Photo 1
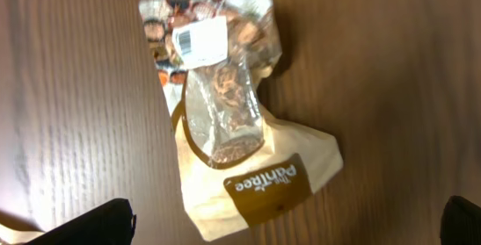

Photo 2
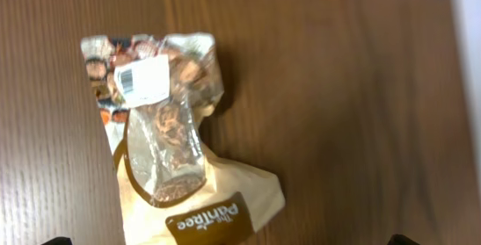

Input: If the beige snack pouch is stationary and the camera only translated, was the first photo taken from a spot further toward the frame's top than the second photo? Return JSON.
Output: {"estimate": "no"}
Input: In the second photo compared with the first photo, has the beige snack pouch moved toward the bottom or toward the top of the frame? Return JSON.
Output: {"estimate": "toward the bottom"}
